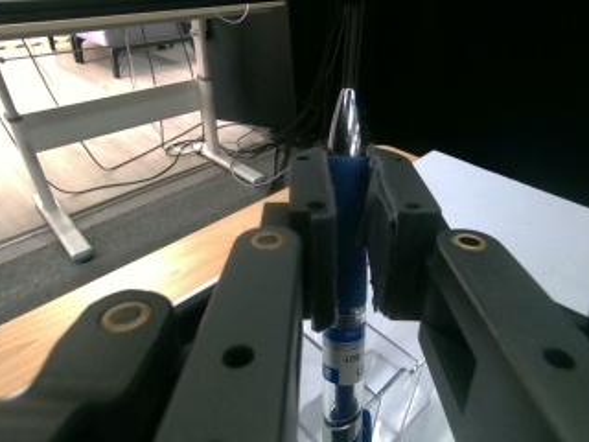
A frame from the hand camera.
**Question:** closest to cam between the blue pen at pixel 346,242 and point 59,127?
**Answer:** the blue pen at pixel 346,242

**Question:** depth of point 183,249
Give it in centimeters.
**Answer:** 45.1 cm

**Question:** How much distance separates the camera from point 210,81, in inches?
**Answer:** 70.1 in

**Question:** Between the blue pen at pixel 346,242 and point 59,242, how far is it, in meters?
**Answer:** 1.599 m

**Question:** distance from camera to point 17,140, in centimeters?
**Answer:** 141.8 cm

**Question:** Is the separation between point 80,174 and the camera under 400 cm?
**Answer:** yes

